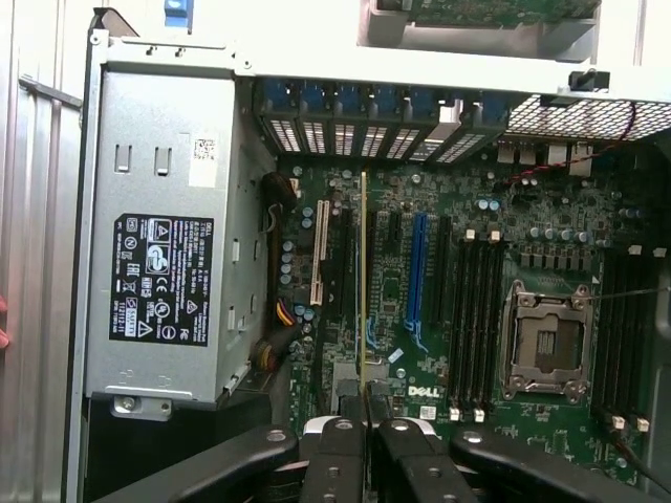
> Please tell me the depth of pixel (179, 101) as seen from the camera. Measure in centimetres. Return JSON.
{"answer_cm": 20.2}
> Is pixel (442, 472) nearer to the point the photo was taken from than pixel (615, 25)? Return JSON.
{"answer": true}
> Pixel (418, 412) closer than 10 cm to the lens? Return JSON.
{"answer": false}
